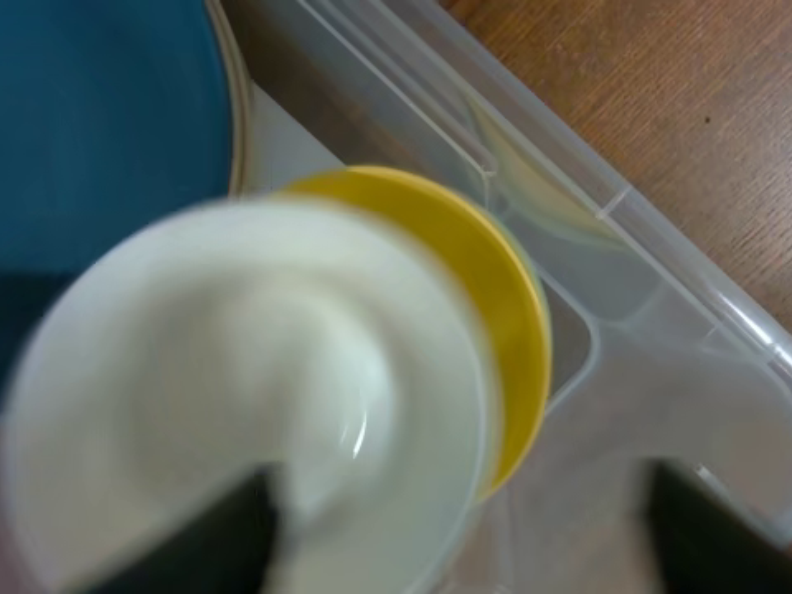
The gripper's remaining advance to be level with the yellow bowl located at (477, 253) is 8.6 cm.
